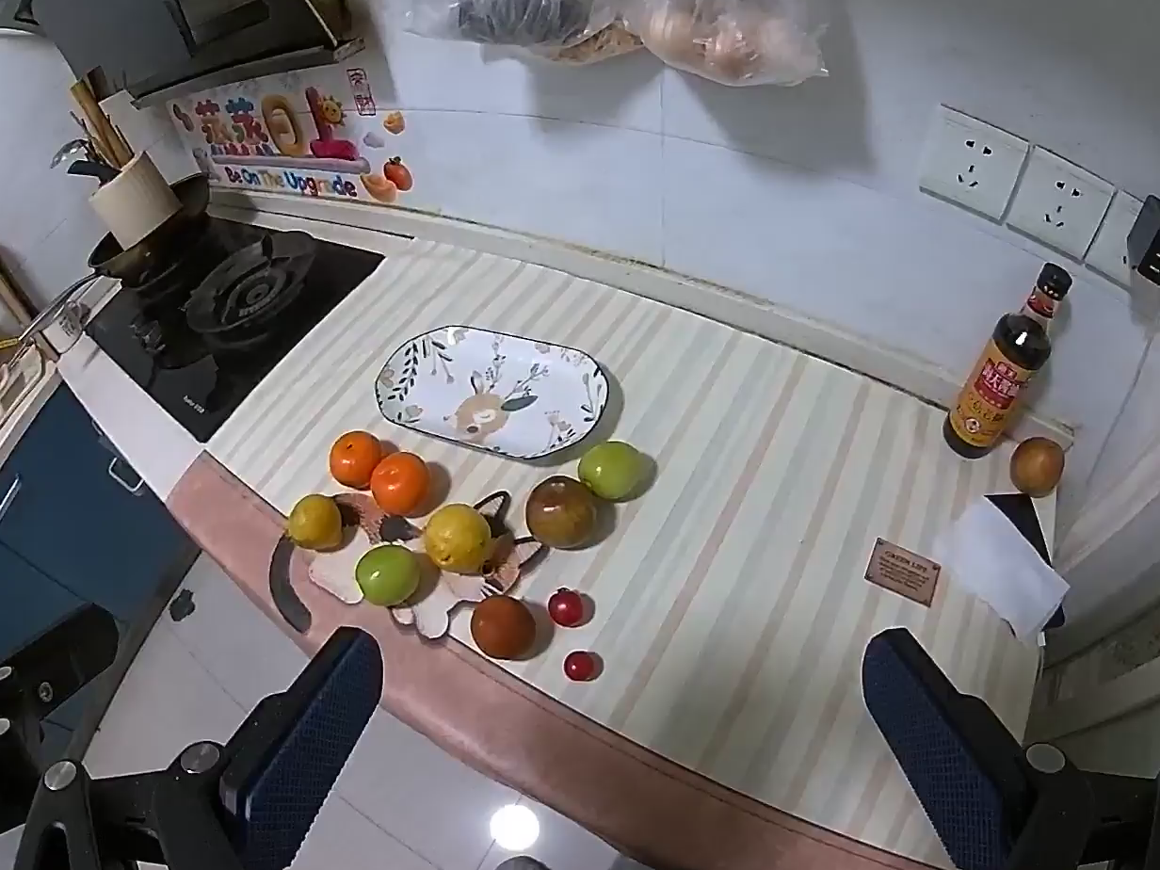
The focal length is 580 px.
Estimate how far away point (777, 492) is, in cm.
56.7
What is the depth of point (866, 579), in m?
0.51
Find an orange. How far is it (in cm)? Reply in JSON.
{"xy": [402, 478], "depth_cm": 54.1}
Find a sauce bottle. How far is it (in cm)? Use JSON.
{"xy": [1020, 346], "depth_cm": 44.8}
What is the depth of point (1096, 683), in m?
0.46
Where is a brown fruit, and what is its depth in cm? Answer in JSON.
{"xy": [502, 627], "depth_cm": 45.4}
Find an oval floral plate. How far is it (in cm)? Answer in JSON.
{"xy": [523, 398], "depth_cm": 63.6}
